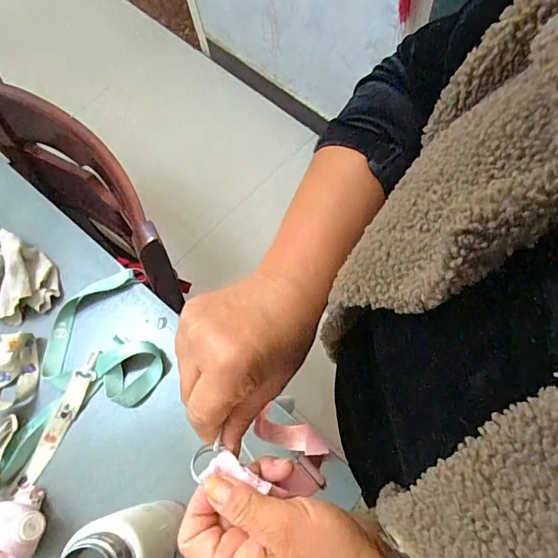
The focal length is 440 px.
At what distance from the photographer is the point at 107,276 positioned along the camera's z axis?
2.113 ft

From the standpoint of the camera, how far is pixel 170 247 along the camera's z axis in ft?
5.165

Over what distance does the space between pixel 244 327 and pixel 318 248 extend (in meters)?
0.082

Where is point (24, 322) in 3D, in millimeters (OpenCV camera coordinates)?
(-353, 62, 631)

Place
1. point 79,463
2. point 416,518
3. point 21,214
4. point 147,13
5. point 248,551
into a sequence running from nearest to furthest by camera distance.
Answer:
point 416,518
point 248,551
point 79,463
point 21,214
point 147,13

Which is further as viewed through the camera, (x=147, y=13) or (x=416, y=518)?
(x=147, y=13)

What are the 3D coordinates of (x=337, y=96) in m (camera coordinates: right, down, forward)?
(0.195, -0.595, 1.438)

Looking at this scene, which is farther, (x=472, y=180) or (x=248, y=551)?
(x=248, y=551)

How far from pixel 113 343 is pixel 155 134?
1.401 m

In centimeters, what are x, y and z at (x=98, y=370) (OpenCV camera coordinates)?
(-23.5, 12.1, 58.8)

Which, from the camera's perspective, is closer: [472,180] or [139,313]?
[472,180]

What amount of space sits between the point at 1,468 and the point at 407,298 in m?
0.576

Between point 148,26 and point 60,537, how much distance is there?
67.88 inches

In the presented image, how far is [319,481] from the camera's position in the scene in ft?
1.017

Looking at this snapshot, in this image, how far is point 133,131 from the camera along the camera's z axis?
1.825 metres

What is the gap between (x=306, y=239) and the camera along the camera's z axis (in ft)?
1.025

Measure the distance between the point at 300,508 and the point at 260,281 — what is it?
0.146m

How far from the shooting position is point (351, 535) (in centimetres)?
24.6

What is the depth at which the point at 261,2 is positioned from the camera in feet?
4.255

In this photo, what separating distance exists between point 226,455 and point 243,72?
1533 millimetres

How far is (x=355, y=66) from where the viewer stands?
1322 mm

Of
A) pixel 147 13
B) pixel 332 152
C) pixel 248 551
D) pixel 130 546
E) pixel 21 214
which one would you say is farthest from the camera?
pixel 147 13

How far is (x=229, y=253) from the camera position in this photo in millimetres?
1699
